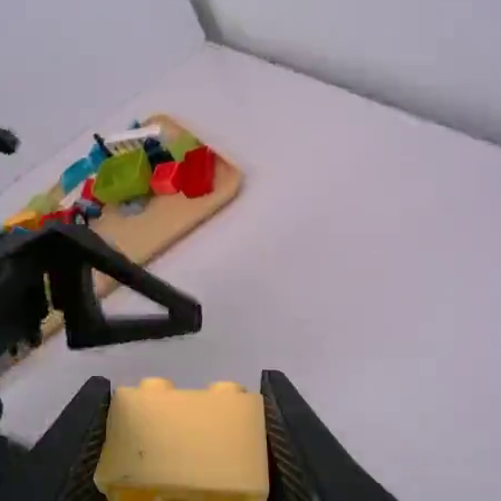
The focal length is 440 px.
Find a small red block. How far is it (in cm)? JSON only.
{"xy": [200, 161], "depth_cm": 51.5}
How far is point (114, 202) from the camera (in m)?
0.546
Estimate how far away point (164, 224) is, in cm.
50.3
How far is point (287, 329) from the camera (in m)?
0.353
